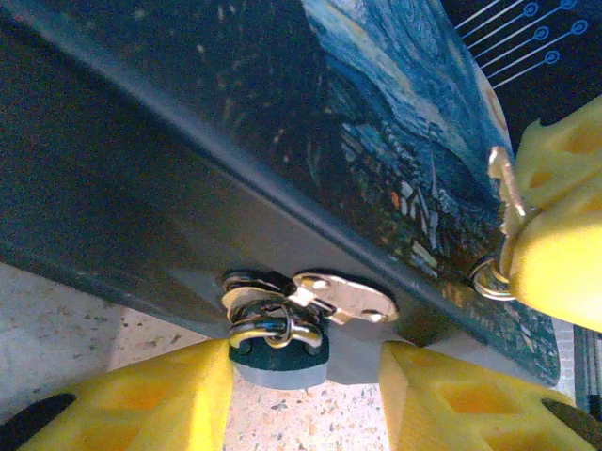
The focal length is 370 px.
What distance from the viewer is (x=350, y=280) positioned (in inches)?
2.43

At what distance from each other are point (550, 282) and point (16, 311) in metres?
0.109

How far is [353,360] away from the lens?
10.5 centimetres

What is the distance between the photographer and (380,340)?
87 millimetres

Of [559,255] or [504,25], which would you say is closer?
[559,255]

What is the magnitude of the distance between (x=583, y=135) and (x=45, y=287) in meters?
0.126

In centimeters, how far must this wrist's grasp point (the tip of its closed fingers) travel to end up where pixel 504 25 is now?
62.7

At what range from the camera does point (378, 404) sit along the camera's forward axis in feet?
0.517

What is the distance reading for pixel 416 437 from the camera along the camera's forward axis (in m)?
0.065

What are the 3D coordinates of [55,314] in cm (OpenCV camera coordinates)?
(-5.8, 2.1, 8.6)

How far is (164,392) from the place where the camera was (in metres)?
0.069

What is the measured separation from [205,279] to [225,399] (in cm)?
3.4

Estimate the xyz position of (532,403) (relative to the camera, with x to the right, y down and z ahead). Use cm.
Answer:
(3.9, 3.0, 6.1)

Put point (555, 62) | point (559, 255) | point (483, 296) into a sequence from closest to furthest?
point (559, 255)
point (483, 296)
point (555, 62)

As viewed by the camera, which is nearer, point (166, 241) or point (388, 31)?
point (166, 241)

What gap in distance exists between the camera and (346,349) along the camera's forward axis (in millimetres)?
97

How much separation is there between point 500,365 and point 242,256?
0.068 metres

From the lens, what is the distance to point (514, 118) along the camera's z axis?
0.564 metres

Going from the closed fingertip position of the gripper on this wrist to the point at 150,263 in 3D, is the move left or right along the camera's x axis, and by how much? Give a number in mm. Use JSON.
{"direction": "left", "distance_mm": 30}

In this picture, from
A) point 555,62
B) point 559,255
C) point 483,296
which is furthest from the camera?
point 555,62

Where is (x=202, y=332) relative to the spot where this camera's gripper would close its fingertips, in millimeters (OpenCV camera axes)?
(-30, -3, 14)

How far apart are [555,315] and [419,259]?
0.090ft

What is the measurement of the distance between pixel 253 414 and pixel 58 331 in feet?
0.203

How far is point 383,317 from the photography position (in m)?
0.068

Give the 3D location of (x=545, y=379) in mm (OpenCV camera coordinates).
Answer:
(62, 39, 92)

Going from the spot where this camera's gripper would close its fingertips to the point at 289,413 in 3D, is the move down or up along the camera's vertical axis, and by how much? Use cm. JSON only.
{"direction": "down", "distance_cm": 3.0}
